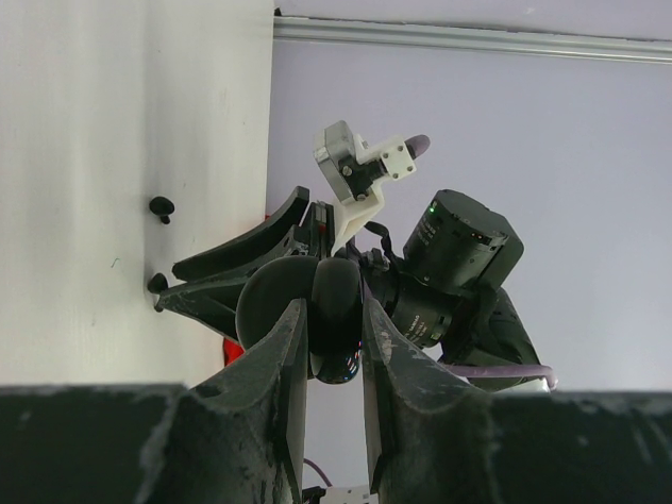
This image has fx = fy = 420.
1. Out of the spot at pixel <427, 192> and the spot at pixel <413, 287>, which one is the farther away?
The spot at pixel <427, 192>.
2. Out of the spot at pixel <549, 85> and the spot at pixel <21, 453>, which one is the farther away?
The spot at pixel <549, 85>.
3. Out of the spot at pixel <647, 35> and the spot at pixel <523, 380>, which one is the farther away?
The spot at pixel <647, 35>.
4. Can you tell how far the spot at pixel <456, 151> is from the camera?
Approx. 79.3 centimetres.
